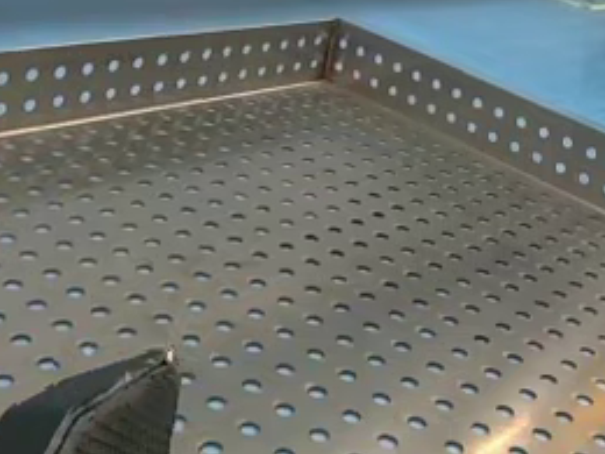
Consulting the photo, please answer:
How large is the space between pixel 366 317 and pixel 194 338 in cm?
6.4

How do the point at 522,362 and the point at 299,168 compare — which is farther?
the point at 299,168

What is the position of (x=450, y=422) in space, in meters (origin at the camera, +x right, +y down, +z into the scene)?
(0.047, 0.062, 0.285)

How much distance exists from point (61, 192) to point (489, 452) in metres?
0.202

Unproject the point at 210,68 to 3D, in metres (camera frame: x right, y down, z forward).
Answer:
(-0.048, -0.084, 0.496)

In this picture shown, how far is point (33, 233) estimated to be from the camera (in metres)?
0.345

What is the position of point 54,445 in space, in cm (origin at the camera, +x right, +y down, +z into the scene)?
(-2.1, 1.9, 7.9)

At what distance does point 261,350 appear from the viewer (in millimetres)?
305

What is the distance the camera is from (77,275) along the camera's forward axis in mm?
327

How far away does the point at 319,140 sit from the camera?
1.541 feet

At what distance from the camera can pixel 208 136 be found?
45.1cm

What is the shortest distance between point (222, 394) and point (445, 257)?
13.4 cm

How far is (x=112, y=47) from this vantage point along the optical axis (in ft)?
1.473

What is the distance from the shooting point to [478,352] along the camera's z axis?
1.056 ft

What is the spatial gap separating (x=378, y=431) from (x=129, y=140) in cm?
21.1

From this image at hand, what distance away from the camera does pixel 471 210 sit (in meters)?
0.426

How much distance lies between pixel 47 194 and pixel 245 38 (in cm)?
17.7

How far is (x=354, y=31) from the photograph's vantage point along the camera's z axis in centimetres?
54.5

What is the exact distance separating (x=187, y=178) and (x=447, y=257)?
0.388ft
